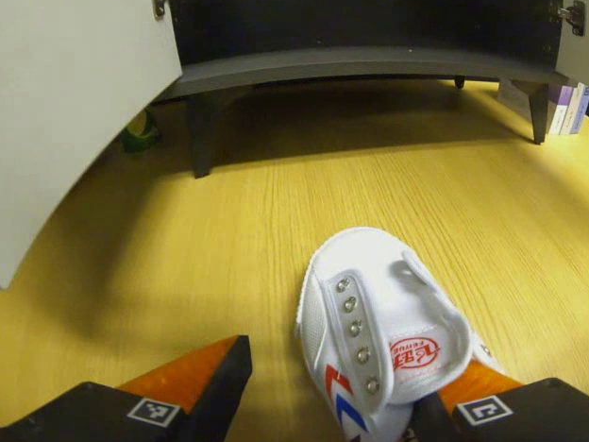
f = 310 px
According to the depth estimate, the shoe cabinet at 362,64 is 8.7 in from the camera.
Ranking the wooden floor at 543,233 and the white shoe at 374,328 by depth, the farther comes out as the wooden floor.
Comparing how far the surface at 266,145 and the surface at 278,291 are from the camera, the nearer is the surface at 278,291.
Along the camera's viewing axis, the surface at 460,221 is 9.4 in out.
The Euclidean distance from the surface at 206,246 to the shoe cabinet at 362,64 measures 8.8 in.
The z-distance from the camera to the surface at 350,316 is 5.3 in.
